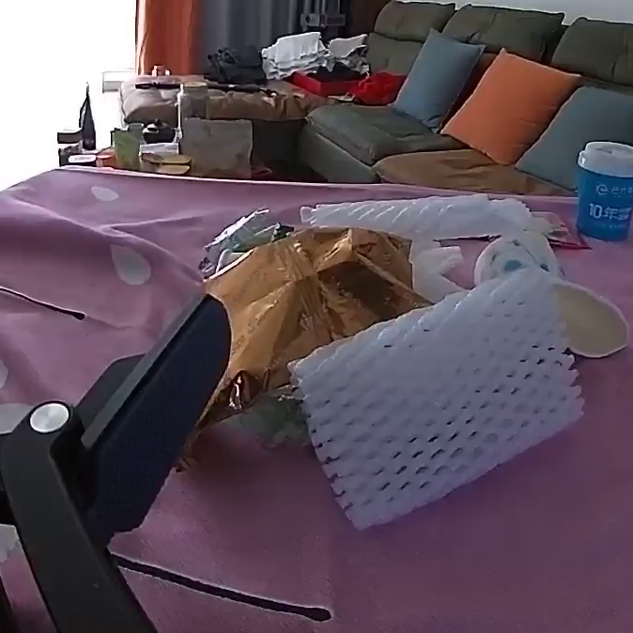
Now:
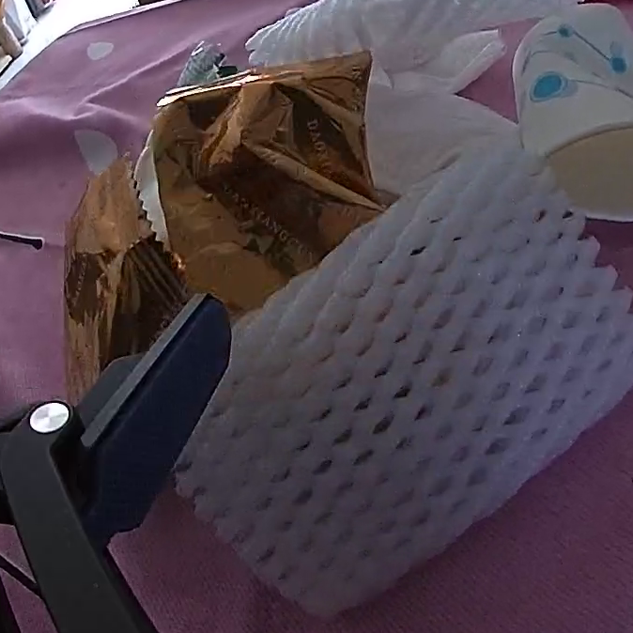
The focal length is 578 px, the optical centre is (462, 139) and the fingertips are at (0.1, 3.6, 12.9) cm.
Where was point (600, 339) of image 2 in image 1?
[555, 394]
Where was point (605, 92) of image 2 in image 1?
[549, 271]
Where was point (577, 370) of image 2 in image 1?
[539, 408]
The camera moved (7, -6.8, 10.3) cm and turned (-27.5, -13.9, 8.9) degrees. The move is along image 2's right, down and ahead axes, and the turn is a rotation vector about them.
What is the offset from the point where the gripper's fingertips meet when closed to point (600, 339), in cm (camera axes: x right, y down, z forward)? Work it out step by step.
Match in image 1: (555, 394)
Lens distortion: significant, but it mostly cancels in the depth
Without the rotation = (555, 394) rotated by (27.5, 13.9, -8.9) degrees = (713, 81)
Parallax in y = 81 - 339 = -258 px
Pixels from centre = 81 - 139 = -58 px
Depth = (focal length · move down - pixels from centre · move ahead) / parallax = (578 · (-6.8) - (-58) · 10.3) / (-258) = (-3930.4 - (-597.4)) / (-258) = -3333 / (-258) = 12.9 cm
Right of the camera ≈ 3.3 cm
Down from the camera ≈ 4.8 cm
Offset = (right, down, depth) - fingertips = (3.3, 4.8, 12.9) - (0.1, 3.6, 12.9) = (3.2, 1.2, 0.0) cm
Between the fingers? maybe
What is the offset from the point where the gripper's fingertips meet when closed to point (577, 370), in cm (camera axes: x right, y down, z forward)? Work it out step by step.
Match in image 1: (539, 408)
Lens distortion: significant, but it mostly cancels in the depth
Without the rotation = (539, 408) rotated by (27.5, 13.9, -8.9) degrees = (696, 95)
Parallax in y = 95 - 370 = -275 px
Pixels from centre = 95 - 139 = -44 px
Depth = (focal length · move down - pixels from centre · move ahead) / parallax = (578 · (-6.8) - (-44) · 10.3) / (-275) = (-3930.4 - (-453.2)) / (-275) = -3477.2 / (-275) = 12.6 cm
Right of the camera ≈ 2.7 cm
Down from the camera ≈ 5.5 cm
Offset = (right, down, depth) - fingertips = (2.7, 5.5, 12.6) - (0.1, 3.6, 12.9) = (2.6, 1.9, -0.3) cm
Between the fingers? maybe
